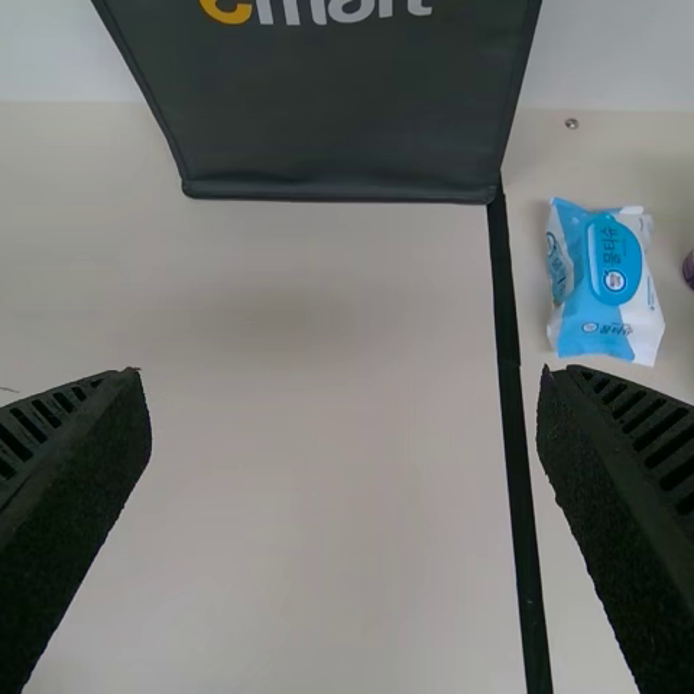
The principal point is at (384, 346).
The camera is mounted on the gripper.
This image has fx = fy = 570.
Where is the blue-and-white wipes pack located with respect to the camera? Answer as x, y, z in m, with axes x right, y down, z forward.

0.172, -0.033, 0.440

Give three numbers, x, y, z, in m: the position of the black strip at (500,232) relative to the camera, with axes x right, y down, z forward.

0.109, -0.107, 0.531

